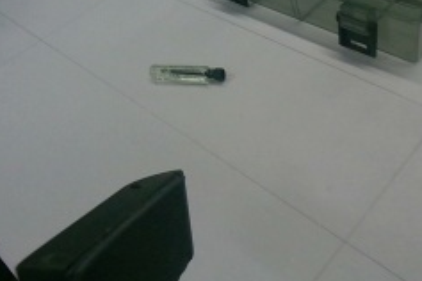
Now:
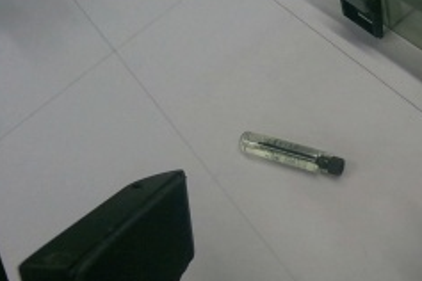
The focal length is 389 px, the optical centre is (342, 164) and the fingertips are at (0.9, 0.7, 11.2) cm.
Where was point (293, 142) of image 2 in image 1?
[187, 65]
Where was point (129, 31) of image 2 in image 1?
[53, 26]
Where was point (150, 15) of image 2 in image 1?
[71, 15]
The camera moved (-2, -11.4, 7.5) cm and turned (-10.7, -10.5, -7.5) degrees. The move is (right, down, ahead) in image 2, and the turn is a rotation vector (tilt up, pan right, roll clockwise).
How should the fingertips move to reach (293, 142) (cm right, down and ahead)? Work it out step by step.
Match in image 1: (187, 65)
Lens distortion: small
Without the rotation = (187, 65) rotated by (10.7, 10.5, 7.5) degrees = (276, -25)
Parallax in y = -25 − 142 = -167 px
Pixels from centre = -25 − 164 = -189 px
Depth = (focal length × move down − pixels from centre × move ahead) ÷ parallax = (389 × (-11.4) − (-189) × 7.5) ÷ (-167) = (-4434.6 − (-1417.5)) ÷ (-167) = -3017.1 ÷ (-167) = 18.1 cm
Right of the camera = (x − centre x) × depth ÷ focal length = (293 − 342) × 18.1 ÷ 389 = -2.3 cm
Down from the camera = (y − centre y) × depth ÷ focal length = (142 − 164) × 18.1 ÷ 389 = -1.0 cm
Offset = (right, down, depth) − fingertips = (-2.3, -1.0, 18.1) − (0.9, 0.7, 11.2) = (-3.2, -1.7, 6.9) cm
Between the fingers? no
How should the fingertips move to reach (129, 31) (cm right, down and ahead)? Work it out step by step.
Match in image 1: (53, 26)
Lens distortion: small
Without the rotation = (53, 26) rotated by (10.7, 10.5, 7.5) degrees = (155, -74)
Parallax in y = -74 − 31 = -105 px
Pixels from centre = -74 − 164 = -238 px
Depth = (focal length × move down − pixels from centre × move ahead) ÷ parallax = (389 × (-11.4) − (-238) × 7.5) ÷ (-105) = (-4434.6 − (-1785)) ÷ (-105) = -2649.6 ÷ (-105) = 25.2 cm
Right of the camera ≈ -14.0 cm
Down from the camera ≈ -8.8 cm
Offset = (right, down, depth) − fingertips = (-14.0, -8.8, 25.2) − (0.9, 0.7, 11.2) = (-14.9, -9.5, 14.0) cm
Between the fingers? no
